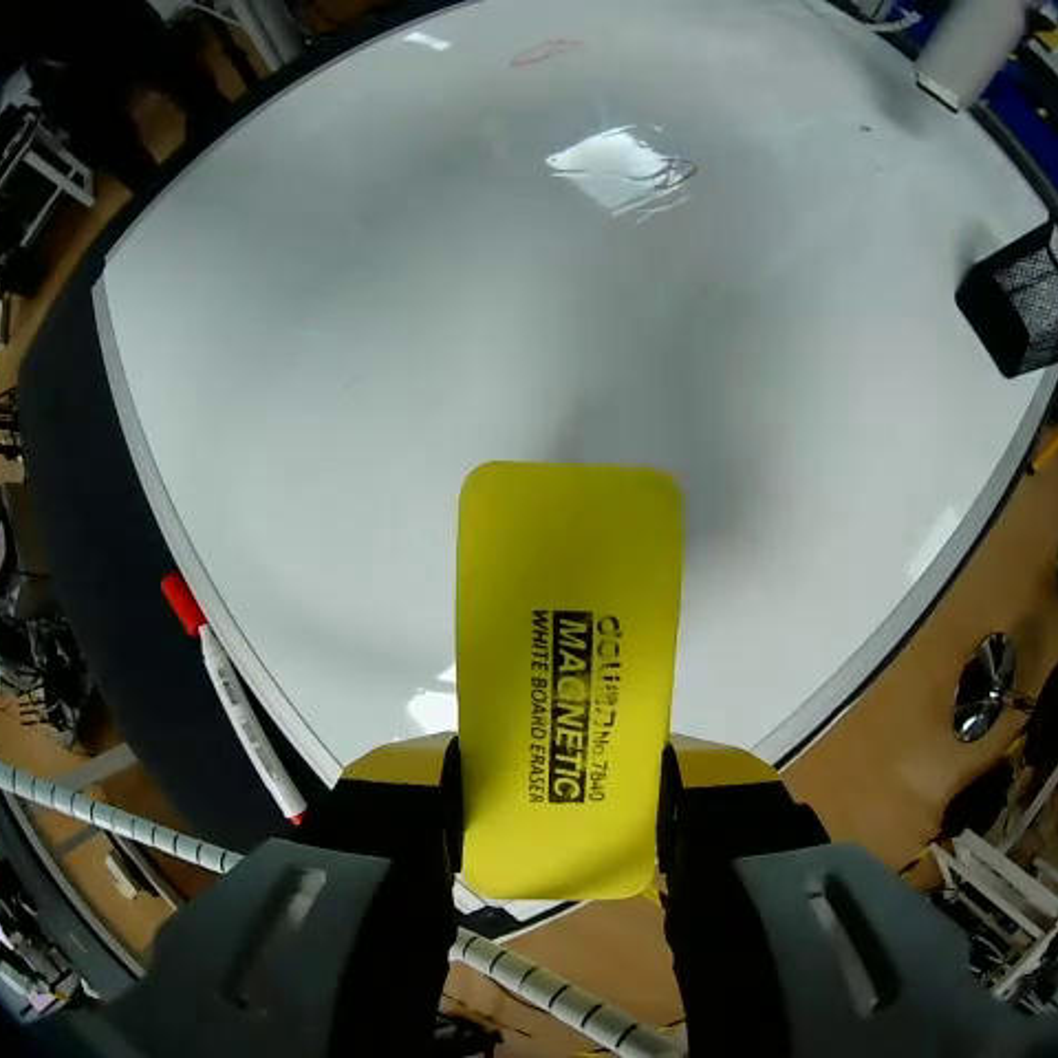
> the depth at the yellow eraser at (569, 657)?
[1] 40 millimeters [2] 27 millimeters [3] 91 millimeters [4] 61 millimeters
[3] 91 millimeters
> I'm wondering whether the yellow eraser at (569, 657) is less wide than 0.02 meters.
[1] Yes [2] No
[2] No
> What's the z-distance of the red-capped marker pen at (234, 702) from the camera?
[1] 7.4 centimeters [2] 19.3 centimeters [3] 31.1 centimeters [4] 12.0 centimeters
[2] 19.3 centimeters
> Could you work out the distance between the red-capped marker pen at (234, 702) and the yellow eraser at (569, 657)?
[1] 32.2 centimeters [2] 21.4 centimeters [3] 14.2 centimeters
[2] 21.4 centimeters
